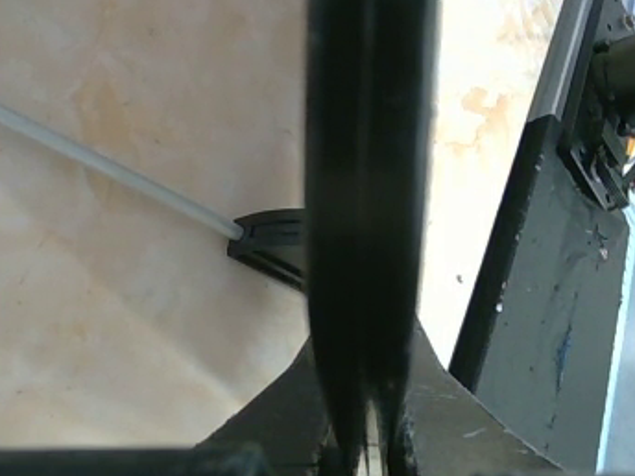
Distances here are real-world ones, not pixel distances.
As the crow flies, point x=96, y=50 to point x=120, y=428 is 10.6 centimetres.
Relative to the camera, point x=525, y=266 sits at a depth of 37.2 centimetres.
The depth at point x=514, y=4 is 42.4 centimetres.
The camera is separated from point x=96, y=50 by 20.9 centimetres.
